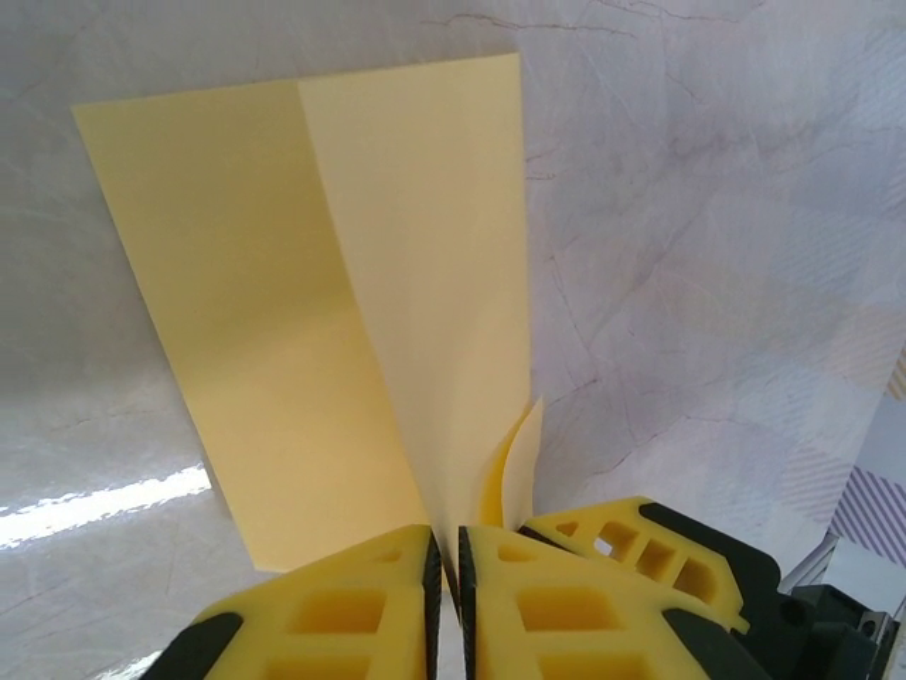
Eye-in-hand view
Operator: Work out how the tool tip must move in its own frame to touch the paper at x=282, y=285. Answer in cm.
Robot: Left: 3.3 cm / up: 3.3 cm / forward: 3.8 cm.
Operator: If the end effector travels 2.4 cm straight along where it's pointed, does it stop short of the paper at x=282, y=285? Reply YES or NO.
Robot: YES.
